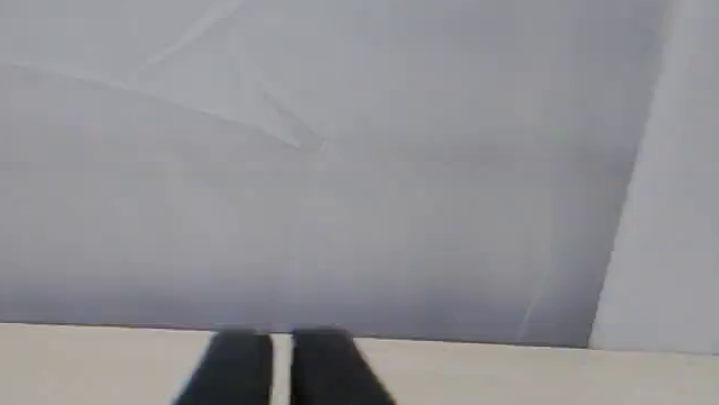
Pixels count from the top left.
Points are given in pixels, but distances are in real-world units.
The distance from the point at (346, 249) to the point at (711, 386) is 26.3cm.
The camera is separated from the point at (637, 327) by 75.0cm.
The distance between the lens and the point at (497, 260) is 75.4cm.
From the look of it, the point at (123, 227) is 71.3cm from the camera.
